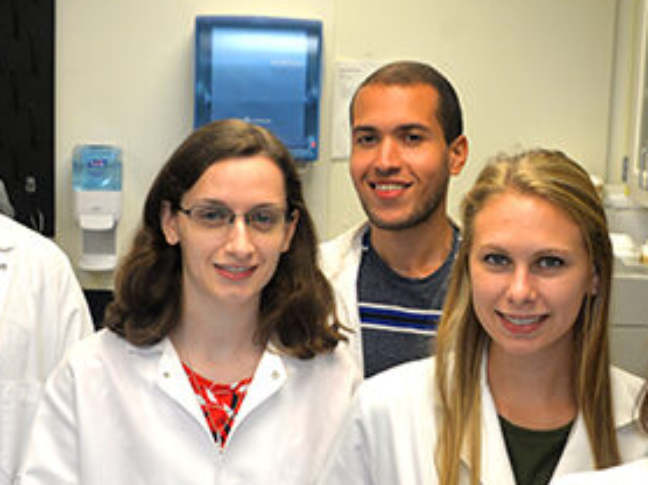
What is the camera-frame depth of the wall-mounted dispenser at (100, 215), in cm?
396.5
